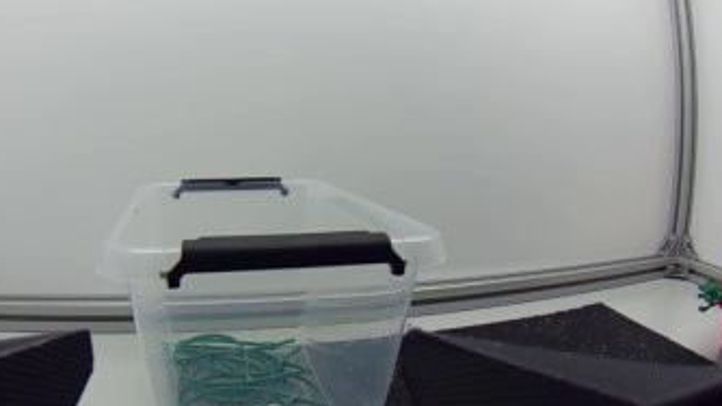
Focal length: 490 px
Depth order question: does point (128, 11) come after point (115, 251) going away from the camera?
Yes
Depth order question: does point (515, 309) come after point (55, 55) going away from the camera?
Yes
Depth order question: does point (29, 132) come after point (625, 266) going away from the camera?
No
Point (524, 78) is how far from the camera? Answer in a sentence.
That's 28.8 in.
